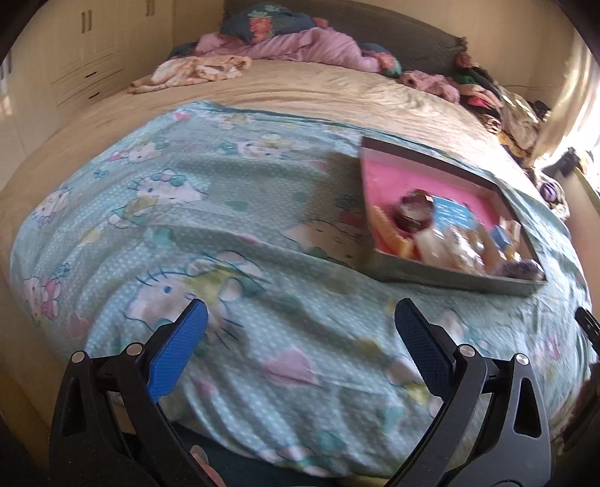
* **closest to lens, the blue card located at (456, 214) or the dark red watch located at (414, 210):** The dark red watch
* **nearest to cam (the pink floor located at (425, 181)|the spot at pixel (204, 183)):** The spot at pixel (204, 183)
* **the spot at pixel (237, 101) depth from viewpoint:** 47.4 centimeters
